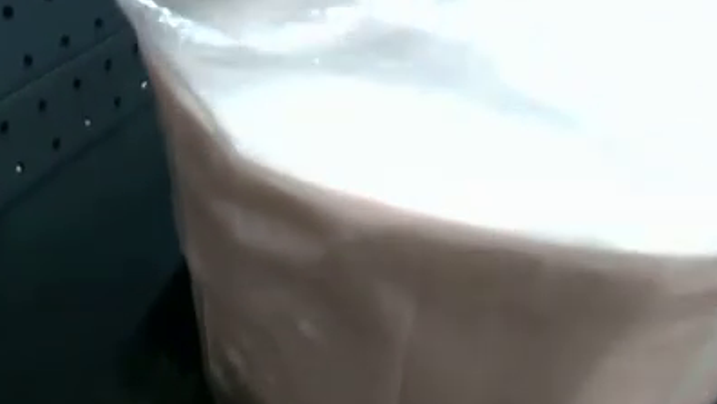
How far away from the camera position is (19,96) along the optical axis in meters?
0.31

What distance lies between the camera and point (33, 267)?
0.29m

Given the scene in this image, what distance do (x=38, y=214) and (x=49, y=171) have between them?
33 millimetres

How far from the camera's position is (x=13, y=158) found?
0.31m

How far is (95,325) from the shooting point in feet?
0.86

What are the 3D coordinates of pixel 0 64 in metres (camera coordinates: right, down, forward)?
(-0.172, -0.066, 0.297)

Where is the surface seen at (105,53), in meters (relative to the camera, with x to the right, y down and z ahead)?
(-0.145, -0.085, 0.353)

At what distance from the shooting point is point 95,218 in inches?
12.24

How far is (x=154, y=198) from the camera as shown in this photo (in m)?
0.32

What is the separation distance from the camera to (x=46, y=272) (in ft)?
0.93

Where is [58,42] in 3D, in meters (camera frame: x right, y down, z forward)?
(-0.157, -0.083, 0.323)

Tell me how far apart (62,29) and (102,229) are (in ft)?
0.36

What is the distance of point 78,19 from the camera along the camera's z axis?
33.0 cm

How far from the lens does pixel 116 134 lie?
1.183ft

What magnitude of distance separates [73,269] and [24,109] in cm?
9.0
